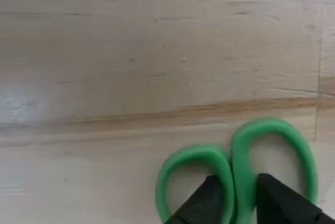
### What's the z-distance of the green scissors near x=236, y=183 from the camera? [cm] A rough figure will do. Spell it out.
eleven centimetres

